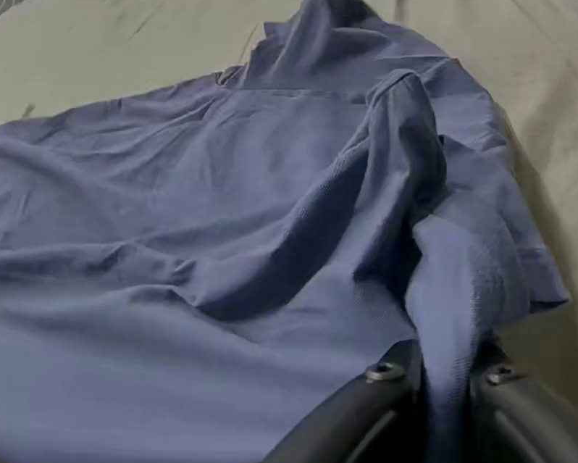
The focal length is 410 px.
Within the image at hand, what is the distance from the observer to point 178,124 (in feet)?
1.002

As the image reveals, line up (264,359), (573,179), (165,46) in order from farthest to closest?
(165,46) → (573,179) → (264,359)

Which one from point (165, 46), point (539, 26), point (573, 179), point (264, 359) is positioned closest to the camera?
point (264, 359)

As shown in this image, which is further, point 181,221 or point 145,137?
point 145,137

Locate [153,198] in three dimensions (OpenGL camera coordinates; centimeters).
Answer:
(-9.0, 1.8, -26.7)

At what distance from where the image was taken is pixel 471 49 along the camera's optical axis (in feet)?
0.989

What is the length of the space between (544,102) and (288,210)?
0.198 m

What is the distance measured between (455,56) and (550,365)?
26.1 centimetres

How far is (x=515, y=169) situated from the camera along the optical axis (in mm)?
219

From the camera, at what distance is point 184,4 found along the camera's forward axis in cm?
53.4

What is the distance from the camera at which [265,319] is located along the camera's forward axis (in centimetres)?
19.3

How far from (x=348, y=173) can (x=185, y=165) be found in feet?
0.448

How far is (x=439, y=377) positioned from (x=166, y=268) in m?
0.169

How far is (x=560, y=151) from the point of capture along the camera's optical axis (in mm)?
215

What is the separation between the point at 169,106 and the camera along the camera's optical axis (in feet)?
1.078

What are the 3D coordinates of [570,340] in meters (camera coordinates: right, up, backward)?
(0.124, -0.056, -0.155)

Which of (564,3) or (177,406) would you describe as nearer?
(177,406)

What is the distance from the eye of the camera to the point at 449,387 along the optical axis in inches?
3.45

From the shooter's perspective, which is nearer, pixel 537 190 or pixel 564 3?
pixel 537 190

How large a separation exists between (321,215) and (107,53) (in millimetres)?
462

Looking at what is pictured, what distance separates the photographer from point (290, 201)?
0.225m

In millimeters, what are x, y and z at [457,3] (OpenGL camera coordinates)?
(161, 238, -355)

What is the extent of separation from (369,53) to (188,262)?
195 millimetres
